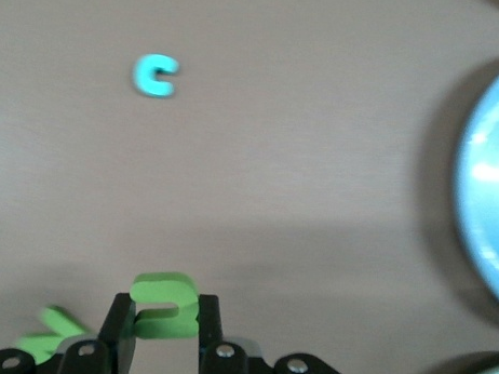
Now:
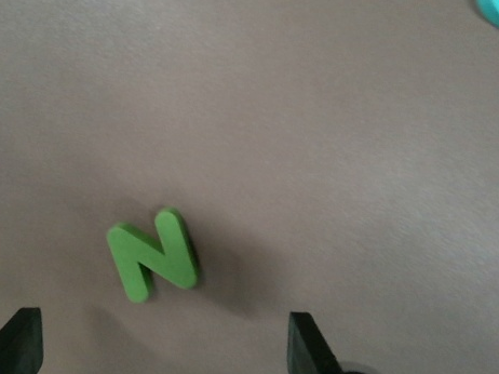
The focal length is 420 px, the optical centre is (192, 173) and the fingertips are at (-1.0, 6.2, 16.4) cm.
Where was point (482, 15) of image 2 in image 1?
[137, 91]
